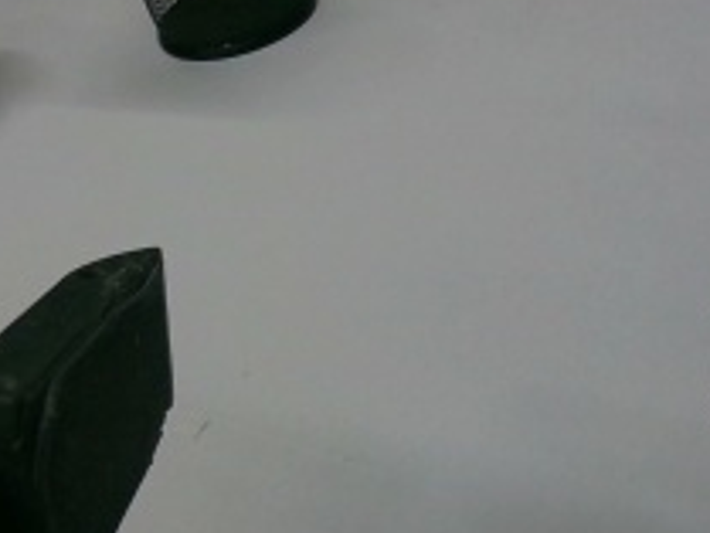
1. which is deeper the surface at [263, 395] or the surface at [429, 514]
surface at [263, 395]
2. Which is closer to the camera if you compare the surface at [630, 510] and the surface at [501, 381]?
surface at [630, 510]
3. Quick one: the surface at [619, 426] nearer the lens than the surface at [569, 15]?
yes
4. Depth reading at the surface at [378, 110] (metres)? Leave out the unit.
0.289
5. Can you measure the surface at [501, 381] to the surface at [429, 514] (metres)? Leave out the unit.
0.039
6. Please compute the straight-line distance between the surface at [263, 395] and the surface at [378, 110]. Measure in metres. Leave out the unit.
0.134
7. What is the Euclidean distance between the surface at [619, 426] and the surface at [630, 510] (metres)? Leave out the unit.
0.021
